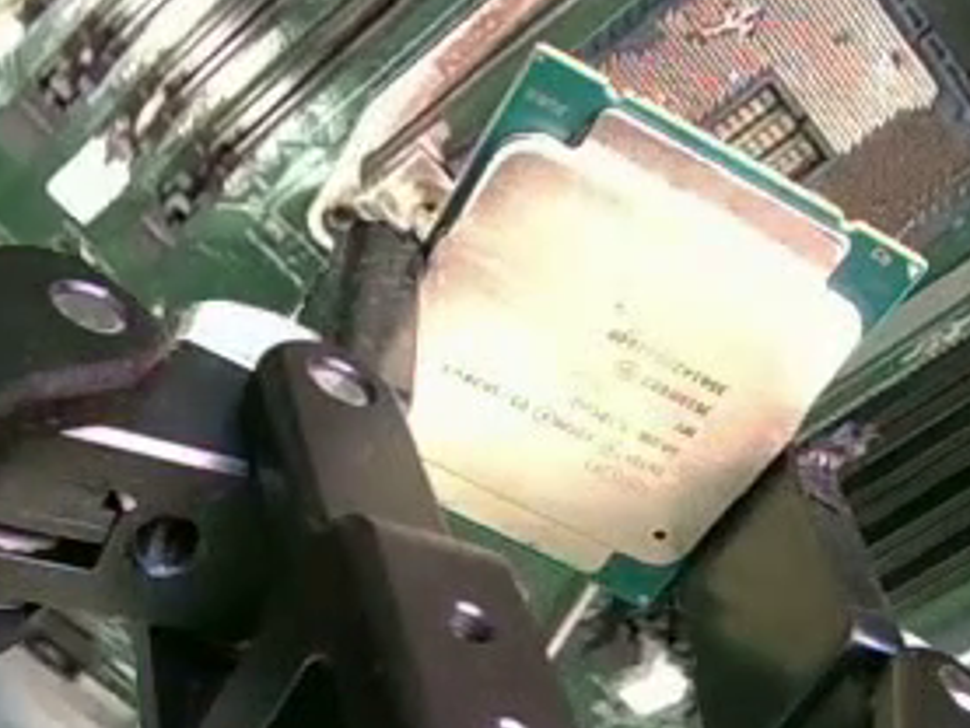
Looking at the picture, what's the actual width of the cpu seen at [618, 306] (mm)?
about 43 millimeters
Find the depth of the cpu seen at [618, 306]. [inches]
about 5.4 inches
